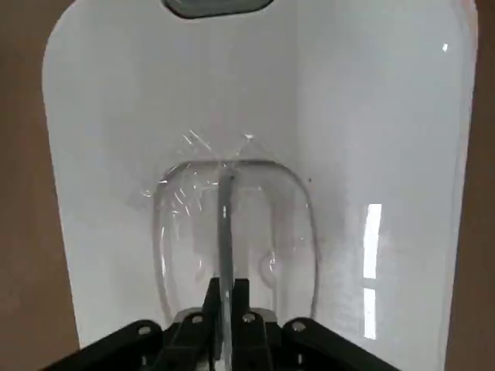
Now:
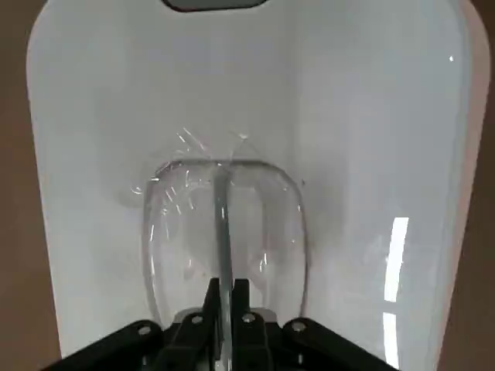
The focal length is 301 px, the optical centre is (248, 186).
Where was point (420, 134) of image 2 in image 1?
[418, 92]
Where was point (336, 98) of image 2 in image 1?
[338, 64]
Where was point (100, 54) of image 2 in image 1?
[123, 37]
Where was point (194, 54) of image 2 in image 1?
[207, 31]
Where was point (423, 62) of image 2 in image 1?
[418, 25]
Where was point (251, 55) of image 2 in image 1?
[258, 29]
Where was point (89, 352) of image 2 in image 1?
on the gripper
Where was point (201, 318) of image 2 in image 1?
on the gripper
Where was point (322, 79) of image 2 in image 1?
[324, 47]
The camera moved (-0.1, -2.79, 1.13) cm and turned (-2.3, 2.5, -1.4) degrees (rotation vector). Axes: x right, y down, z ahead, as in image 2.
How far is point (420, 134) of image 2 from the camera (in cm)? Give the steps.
Match in image 1: (418, 92)
Lens distortion: small
With the camera's turn undone = (418, 92) rotated by (2.3, -2.5, 1.4) degrees = (405, 85)
Parallax in y = 85 - 134 = -49 px
Pixels from centre = 85 - 186 = -101 px
Depth = (focal length * move down - pixels from centre * move ahead) / parallax = (301 * (-2.79) - (-101) * 1.13) / (-49) = (-839.79 - (-114.13)) / (-49) = -725.66 / (-49) = 14.8 cm
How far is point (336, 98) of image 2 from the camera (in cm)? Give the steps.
Match in image 1: (338, 64)
Lens distortion: small
With the camera's turn undone = (338, 64) rotated by (2.3, -2.5, 1.4) degrees = (328, 53)
Parallax in y = 53 - 98 = -45 px
Pixels from centre = 53 - 186 = -133 px
Depth = (focal length * move down - pixels from centre * move ahead) / parallax = (301 * (-2.79) - (-133) * 1.13) / (-45) = (-839.79 - (-150.29)) / (-45) = -689.5 / (-45) = 15.3 cm
